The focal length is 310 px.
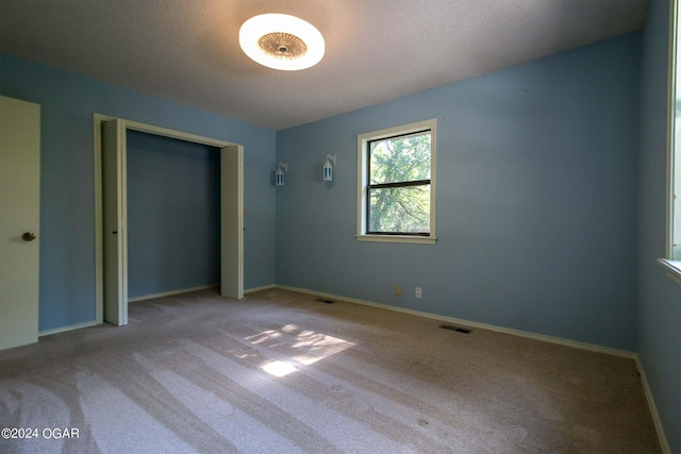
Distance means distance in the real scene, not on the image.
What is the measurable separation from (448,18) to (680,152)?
1595 mm

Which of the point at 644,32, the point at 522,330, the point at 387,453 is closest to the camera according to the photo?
the point at 387,453

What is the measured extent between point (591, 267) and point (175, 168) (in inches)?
199

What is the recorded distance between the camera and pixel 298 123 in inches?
183

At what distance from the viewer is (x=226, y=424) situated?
1.61 metres

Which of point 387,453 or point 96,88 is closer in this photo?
point 387,453

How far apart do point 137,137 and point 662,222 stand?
5270mm

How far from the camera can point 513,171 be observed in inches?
115

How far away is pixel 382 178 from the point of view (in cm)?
396

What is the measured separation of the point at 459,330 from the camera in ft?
9.96

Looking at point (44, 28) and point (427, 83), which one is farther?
point (427, 83)

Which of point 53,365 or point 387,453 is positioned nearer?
point 387,453

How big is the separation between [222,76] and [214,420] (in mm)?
2964

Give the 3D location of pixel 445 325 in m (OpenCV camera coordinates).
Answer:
(1.06, 1.00, 3.16)

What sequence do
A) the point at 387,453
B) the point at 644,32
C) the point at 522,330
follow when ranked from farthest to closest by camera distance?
1. the point at 522,330
2. the point at 644,32
3. the point at 387,453

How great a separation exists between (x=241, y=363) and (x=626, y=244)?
308cm

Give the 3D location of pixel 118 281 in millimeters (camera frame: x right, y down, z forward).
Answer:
(-2213, 541, 3109)

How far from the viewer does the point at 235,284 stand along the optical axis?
422 centimetres

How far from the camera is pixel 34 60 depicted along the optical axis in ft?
9.23

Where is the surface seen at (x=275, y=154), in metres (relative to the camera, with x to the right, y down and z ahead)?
(-1.06, -1.17, 5.04)

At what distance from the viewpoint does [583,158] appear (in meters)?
2.57

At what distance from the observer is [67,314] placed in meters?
3.03

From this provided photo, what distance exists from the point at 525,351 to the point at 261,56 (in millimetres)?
3092
